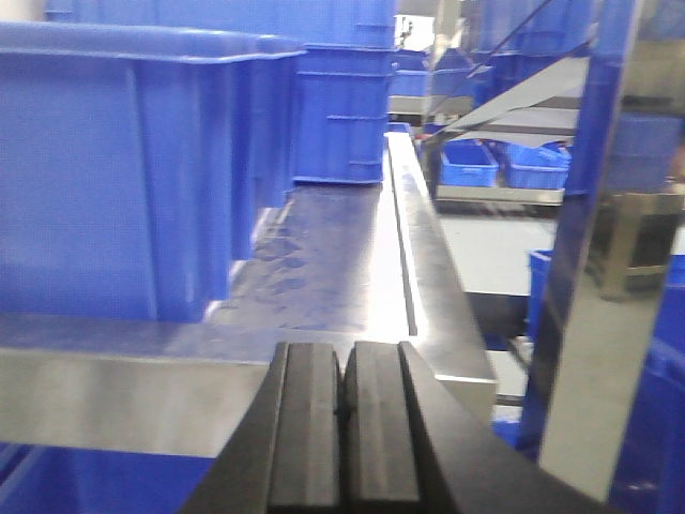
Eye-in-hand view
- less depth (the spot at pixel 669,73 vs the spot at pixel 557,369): spot at pixel 669,73
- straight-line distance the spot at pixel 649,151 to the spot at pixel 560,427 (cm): 14.4
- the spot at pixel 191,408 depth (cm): 27.4
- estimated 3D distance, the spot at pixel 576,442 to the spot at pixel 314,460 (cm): 25.1
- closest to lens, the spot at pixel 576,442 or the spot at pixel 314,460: spot at pixel 314,460
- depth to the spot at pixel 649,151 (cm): 23.6
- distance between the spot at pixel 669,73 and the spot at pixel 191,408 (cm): 27.1
